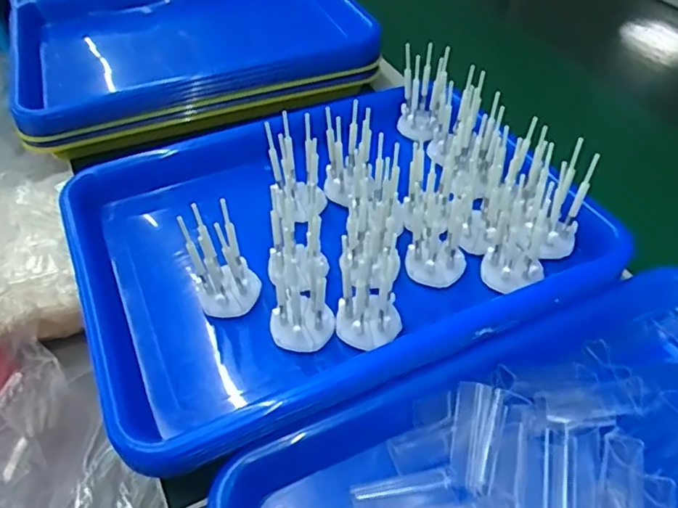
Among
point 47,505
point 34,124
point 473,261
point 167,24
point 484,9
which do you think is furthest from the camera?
point 484,9

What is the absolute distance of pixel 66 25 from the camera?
1.859 ft

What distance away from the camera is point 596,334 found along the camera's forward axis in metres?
0.358

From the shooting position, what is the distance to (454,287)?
1.243ft

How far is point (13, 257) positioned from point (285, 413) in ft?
3.027

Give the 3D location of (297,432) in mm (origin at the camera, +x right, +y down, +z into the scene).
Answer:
(-22, 94, 305)

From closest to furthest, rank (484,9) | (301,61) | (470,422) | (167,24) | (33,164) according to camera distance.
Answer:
(470,422)
(301,61)
(167,24)
(33,164)
(484,9)

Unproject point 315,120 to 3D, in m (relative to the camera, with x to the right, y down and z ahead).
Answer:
(-0.017, -0.093, 0.405)

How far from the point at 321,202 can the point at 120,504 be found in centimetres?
54.5

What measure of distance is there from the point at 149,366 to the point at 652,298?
12.47 inches

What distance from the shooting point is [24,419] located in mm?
748

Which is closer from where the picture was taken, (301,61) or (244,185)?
(244,185)

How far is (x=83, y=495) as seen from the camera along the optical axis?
730 mm

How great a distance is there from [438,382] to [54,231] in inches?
37.04

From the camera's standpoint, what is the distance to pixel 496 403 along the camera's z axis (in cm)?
31.8

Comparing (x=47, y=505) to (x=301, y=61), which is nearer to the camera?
(x=301, y=61)

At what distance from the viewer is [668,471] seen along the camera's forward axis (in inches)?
11.78

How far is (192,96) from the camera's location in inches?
19.20

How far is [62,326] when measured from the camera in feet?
3.513

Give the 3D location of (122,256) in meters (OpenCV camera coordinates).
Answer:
(-0.150, 0.002, 0.399)

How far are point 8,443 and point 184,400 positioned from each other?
0.548 metres

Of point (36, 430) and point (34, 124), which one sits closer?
point (34, 124)

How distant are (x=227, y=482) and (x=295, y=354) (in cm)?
8.3
